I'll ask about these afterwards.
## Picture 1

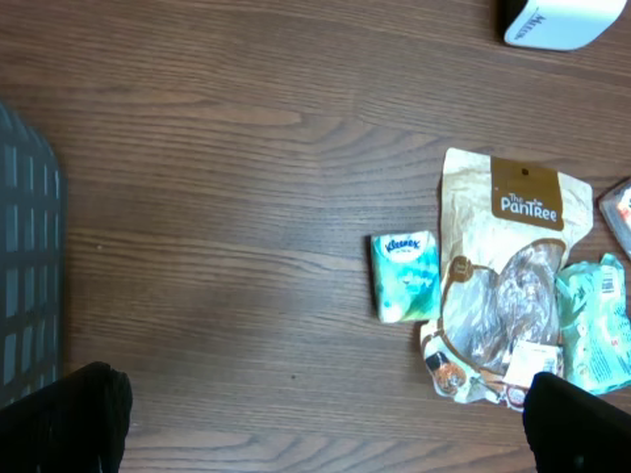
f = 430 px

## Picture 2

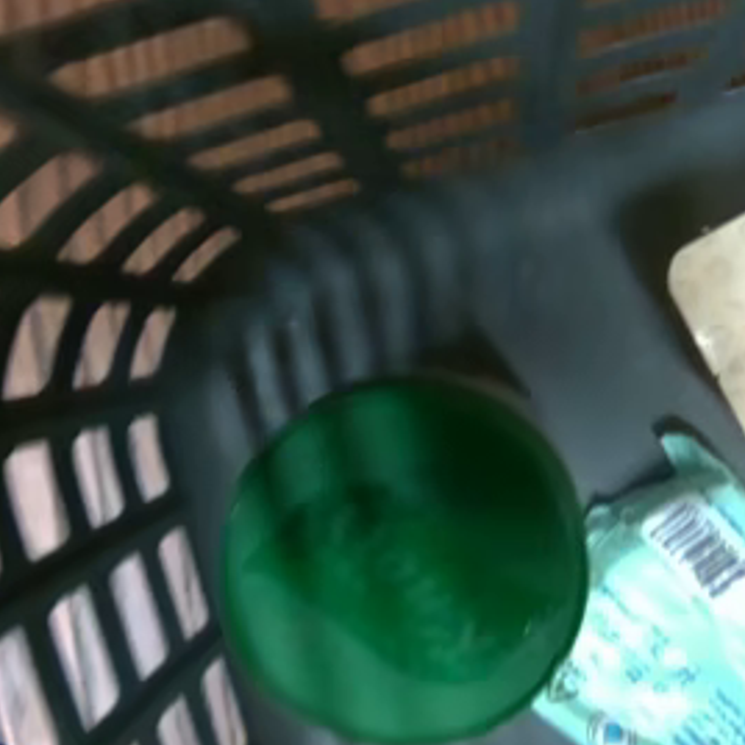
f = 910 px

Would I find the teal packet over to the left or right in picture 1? right
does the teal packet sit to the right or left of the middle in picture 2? right
